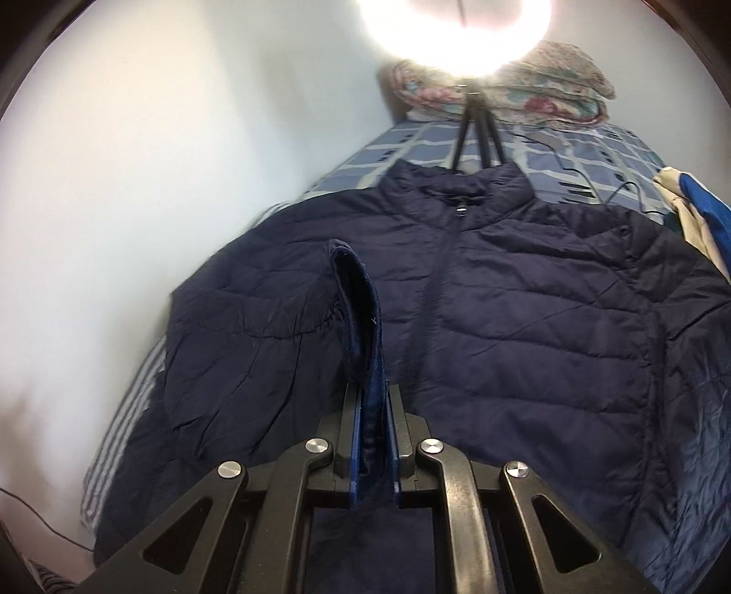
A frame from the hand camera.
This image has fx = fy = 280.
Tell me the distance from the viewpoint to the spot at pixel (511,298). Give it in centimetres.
~20 centimetres

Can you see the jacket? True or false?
true

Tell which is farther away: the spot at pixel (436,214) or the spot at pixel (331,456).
the spot at pixel (436,214)

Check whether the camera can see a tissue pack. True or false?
false

